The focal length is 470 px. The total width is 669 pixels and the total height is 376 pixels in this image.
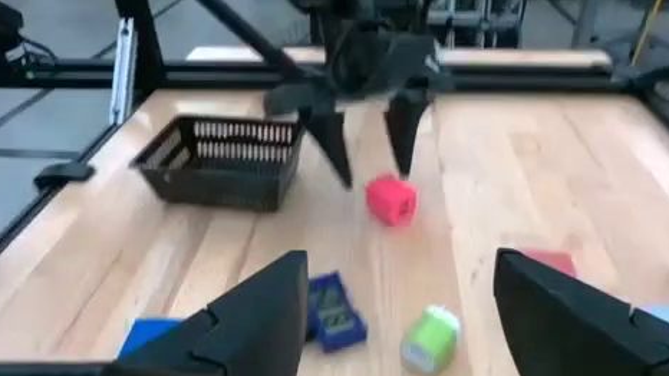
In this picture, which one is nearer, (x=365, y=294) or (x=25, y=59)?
(x=365, y=294)

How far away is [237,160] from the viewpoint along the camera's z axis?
54.2 centimetres

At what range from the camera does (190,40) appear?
113.79 inches

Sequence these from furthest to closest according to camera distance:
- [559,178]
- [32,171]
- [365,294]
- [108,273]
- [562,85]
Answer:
1. [32,171]
2. [562,85]
3. [559,178]
4. [108,273]
5. [365,294]

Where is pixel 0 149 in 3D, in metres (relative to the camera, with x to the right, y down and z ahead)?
(-1.581, -0.181, 2.258)

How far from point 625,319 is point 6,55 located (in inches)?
35.16

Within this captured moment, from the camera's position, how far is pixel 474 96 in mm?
669

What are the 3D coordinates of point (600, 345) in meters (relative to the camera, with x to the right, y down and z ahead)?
(0.038, 0.023, 0.064)

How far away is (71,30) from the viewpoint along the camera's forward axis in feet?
9.810

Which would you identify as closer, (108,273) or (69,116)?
(108,273)

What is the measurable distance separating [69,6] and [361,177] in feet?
12.117

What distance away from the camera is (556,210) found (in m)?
0.457

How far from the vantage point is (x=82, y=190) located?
51.5 cm

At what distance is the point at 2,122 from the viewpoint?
8.009ft

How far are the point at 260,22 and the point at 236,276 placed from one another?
3.057 meters

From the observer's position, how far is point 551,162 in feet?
1.722

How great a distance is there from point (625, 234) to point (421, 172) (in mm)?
210

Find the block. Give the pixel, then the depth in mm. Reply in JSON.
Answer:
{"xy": [391, 198], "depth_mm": 436}
